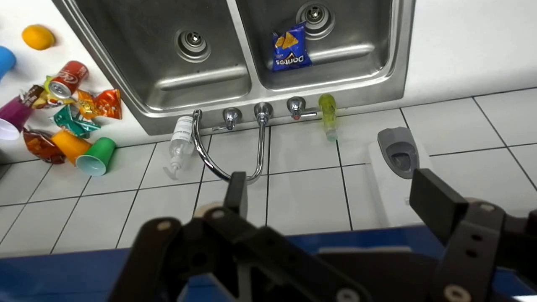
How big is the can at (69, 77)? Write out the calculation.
True size ≈ 11.4 cm
Edge pixels: (54, 95), (83, 64)
Size in the image = √((83 − 54)² + (95 − 64)²) = 42 px
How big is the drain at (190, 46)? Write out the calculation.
True size ≈ 10.0 cm
Edge pixels: (176, 46), (209, 46)
Size in the image = 209 − 176 = 33 px
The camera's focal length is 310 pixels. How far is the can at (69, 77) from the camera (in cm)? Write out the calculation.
Distance from the camera = focal length × true size / size in the image = 310 × 11.4 / 42 = 84.1 cm
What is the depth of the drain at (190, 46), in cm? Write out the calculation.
Distance from the camera = focal length × true size / size in the image = 310 × 10.0 / 33 = 93.9 cm
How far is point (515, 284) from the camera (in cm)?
27.2
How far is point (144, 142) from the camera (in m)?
1.05
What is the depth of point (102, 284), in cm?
35.7
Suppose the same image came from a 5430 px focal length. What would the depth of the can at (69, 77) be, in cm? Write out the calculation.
Distance from the camera = focal length × true size / size in the image = 5430 × 11.4 / 42 = 1473.9 cm
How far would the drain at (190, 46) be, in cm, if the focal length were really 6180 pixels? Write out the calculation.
Distance from the camera = focal length × true size / size in the image = 6180 × 10.0 / 33 = 1872.7 cm
